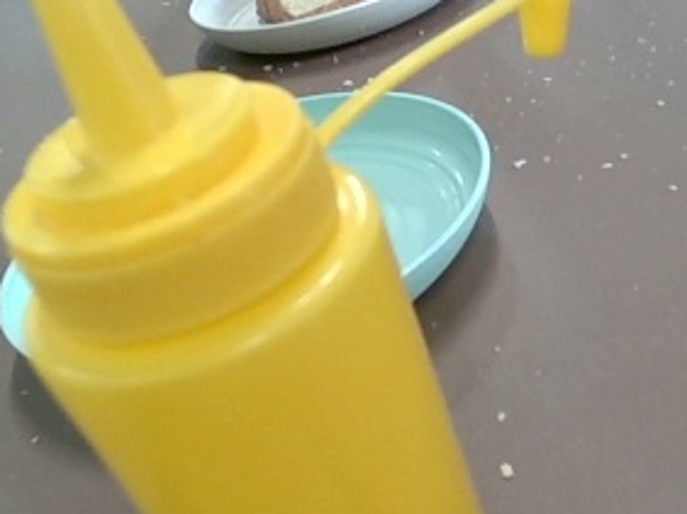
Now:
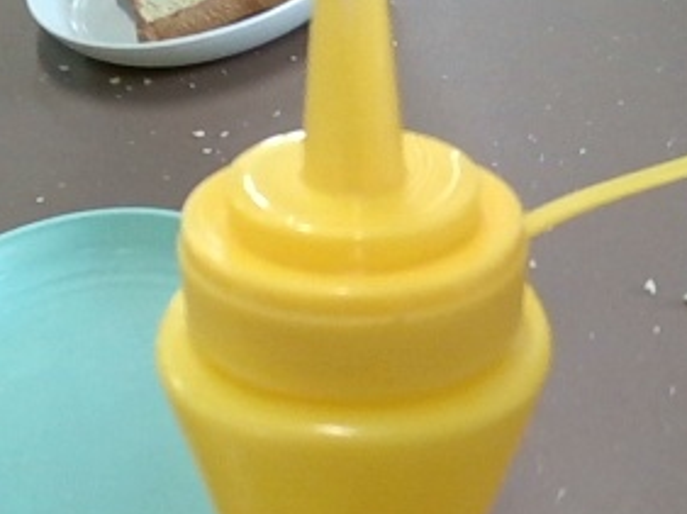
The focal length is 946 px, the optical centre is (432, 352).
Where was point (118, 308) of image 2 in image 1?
hidden
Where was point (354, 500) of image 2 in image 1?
moved
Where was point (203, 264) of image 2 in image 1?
moved
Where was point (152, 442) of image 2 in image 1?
hidden
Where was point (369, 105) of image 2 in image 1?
moved
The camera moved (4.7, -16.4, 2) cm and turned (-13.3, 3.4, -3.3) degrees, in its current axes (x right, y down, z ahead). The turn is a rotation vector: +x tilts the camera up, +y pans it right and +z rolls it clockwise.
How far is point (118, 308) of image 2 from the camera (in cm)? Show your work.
In image 1: hidden, so can't triangulate
Depth ≈ 37.1 cm
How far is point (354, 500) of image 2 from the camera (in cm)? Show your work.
In image 1: it moved, so can't triangulate
Depth ≈ 9.1 cm
